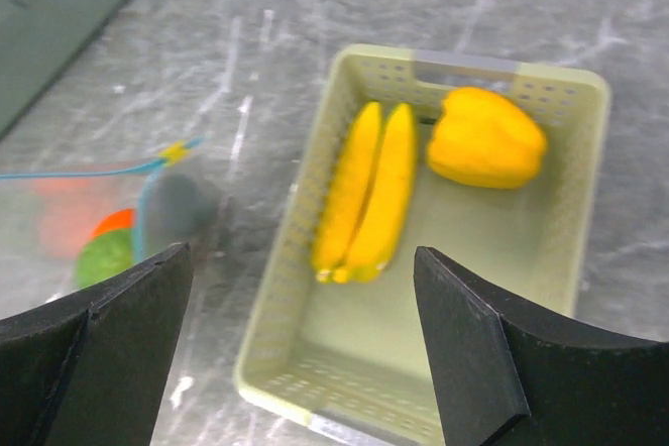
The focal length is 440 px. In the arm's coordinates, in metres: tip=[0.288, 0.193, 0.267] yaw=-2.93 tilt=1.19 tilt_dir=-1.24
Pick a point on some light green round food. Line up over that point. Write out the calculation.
Light green round food: pixel (105, 258)
Spot straight below the gripper: (395, 306)
Gap right in the picture ≈ -0.200 m
Gap up in the picture ≈ 0.030 m
Picture right, in the arm's axes = (cos(yaw), sin(yaw)) = (cos(-2.93), sin(-2.93)) = (-0.978, -0.210)
Picture up, in the arm's axes = (-sin(yaw), cos(yaw)) = (0.210, -0.978)
Move = gap right × picture right + gap up × picture up = -0.200 × (-0.978, -0.210) + 0.030 × (0.210, -0.978) = (0.202, 0.013) m
New position = tip + move = (0.288, 0.193) + (0.202, 0.013) = (0.490, 0.206) m
Length of the move = √(0.202² + 0.013²) = 0.202 m
Lined up before the move (within 0.02 m)? 0.202 ≥ 0.02, so no
